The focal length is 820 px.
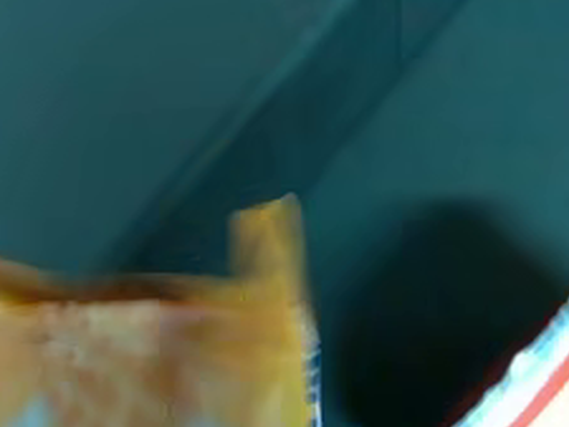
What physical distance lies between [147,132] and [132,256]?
0.134ft

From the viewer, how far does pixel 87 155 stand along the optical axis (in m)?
0.224

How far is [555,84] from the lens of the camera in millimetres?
268

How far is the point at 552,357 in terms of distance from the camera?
185mm

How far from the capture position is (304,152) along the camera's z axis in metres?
0.247

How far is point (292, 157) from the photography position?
24.1cm

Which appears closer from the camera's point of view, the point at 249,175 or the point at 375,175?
the point at 249,175

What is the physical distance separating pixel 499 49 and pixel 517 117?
0.023 metres

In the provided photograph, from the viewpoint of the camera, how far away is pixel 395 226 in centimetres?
26.3

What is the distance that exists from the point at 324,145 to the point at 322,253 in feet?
0.110

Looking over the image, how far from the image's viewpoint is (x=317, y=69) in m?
0.216

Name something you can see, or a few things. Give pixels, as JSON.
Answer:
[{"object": "blurred yellow-orange snack packet", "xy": [132, 402]}]

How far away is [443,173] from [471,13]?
0.053m

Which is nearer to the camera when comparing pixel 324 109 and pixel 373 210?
pixel 324 109

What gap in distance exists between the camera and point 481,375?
0.250 metres

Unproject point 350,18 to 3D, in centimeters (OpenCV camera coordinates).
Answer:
(1.5, -4.9, 21.3)

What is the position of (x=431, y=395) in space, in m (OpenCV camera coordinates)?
(0.039, 0.051, 0.250)
